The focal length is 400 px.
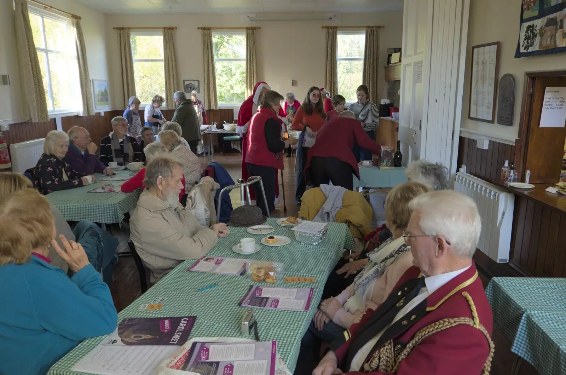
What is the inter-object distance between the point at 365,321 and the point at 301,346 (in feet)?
1.75

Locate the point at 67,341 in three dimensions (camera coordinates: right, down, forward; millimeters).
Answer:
(-726, 518, 1340)

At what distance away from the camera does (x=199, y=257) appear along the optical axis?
79.3 inches

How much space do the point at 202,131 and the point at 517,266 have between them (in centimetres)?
707

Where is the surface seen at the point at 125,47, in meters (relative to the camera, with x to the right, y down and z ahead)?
(-3.84, -3.41, 9.70)

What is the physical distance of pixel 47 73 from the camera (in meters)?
7.13

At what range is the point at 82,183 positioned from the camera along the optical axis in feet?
11.8

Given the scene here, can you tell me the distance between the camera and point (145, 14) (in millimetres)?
9602

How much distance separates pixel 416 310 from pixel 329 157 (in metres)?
3.13

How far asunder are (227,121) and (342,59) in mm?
3318

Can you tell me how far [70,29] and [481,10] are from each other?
7.49 metres

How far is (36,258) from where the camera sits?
1315mm

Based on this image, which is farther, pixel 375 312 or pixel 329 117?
pixel 329 117

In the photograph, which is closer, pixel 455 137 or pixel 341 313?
pixel 341 313

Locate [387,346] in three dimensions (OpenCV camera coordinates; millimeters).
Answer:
(321, 489, 1223)

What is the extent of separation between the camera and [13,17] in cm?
603

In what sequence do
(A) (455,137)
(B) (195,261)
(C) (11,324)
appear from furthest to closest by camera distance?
(A) (455,137) > (B) (195,261) > (C) (11,324)

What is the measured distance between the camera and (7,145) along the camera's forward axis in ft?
18.9

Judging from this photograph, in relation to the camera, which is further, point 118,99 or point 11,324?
point 118,99

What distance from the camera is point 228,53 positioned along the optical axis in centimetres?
1004

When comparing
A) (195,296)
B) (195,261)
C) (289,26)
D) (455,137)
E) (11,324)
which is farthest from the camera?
(289,26)

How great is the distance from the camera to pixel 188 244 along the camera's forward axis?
2002mm

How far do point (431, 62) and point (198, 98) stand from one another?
718 cm
